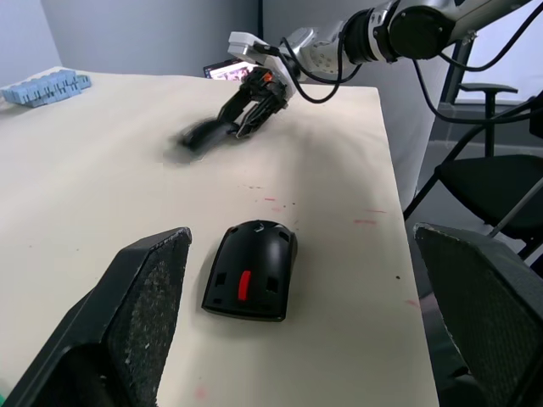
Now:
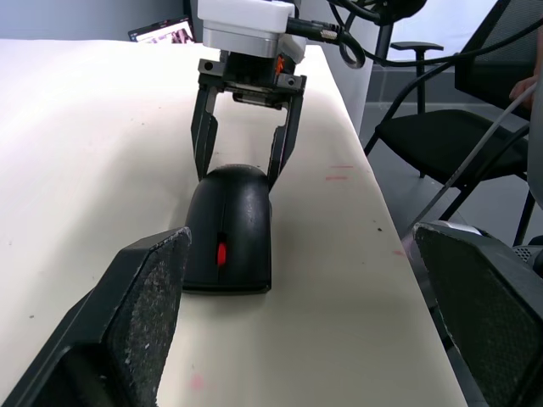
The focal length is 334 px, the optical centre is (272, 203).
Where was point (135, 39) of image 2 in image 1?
[208, 74]
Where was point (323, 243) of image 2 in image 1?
[340, 284]
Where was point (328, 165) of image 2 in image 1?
[361, 209]
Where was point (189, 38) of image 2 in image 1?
hidden
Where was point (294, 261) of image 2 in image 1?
[309, 297]
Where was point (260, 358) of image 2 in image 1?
[260, 381]
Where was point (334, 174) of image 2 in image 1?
[365, 217]
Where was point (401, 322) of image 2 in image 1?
[400, 371]
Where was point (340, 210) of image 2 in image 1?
[363, 254]
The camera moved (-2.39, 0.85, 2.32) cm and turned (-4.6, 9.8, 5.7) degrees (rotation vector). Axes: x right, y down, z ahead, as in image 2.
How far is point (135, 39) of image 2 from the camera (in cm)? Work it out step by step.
In image 1: (208, 74)
Lens distortion: small
Corrected for the turn = (208, 74) rotated by (4.6, -9.8, -5.7) degrees = (127, 45)
Disparity in x = 127 - 135 = -8 px, too small to triangulate
Depth ≈ 90.7 cm
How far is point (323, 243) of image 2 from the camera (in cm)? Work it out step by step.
In image 1: (340, 284)
Lens distortion: small
Corrected for the turn = (340, 284) rotated by (4.6, -9.8, -5.7) degrees = (288, 251)
Disparity in x = 288 - 323 = -35 px
Pixels from centre = 288 - 272 = 16 px
Depth = (focal length × move right - pixels from centre × move ahead) / disparity = (334 × (-2.39) - 16 × 2.32) / (-35) = (-798.26 - 37.12) / (-35) = -835.38 / (-35) = 23.9 cm
